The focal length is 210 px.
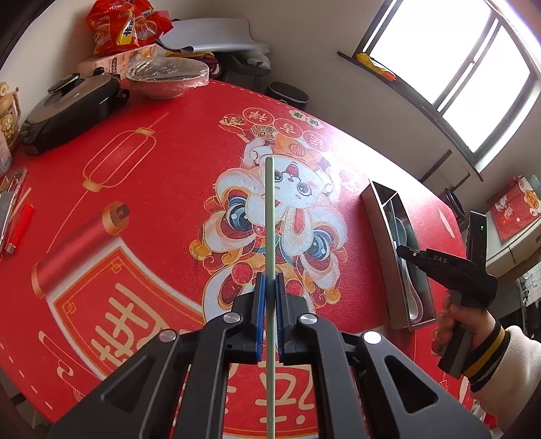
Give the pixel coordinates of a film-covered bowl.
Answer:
(167, 76)

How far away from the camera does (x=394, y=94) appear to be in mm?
884

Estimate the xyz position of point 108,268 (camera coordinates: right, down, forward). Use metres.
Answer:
(-0.174, 0.047, 0.172)

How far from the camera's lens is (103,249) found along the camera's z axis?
180 millimetres

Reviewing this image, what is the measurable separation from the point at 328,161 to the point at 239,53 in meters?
0.783

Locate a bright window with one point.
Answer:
(449, 60)

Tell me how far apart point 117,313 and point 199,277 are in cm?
10.2

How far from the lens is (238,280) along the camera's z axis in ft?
0.724

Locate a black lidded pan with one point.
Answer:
(70, 108)

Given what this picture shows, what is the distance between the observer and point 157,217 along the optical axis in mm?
226

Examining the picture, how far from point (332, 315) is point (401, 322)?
114mm

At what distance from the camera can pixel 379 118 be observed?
1.043m

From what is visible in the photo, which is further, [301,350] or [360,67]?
[360,67]

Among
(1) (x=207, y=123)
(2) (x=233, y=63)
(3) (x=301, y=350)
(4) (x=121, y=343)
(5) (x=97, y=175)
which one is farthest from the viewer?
(2) (x=233, y=63)

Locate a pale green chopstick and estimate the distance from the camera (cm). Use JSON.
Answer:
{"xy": [269, 216], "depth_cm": 13.8}

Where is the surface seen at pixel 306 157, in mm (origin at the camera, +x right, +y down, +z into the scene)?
(74, -131, 389)

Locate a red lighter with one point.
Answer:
(21,228)

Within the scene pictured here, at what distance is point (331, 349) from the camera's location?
0.184ft

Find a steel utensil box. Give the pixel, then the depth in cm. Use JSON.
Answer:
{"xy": [382, 236], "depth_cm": 31.1}

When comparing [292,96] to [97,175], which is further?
[292,96]

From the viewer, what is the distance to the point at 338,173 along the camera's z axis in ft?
1.313

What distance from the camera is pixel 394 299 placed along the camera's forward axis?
25.5cm

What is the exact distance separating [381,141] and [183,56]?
123.7 cm
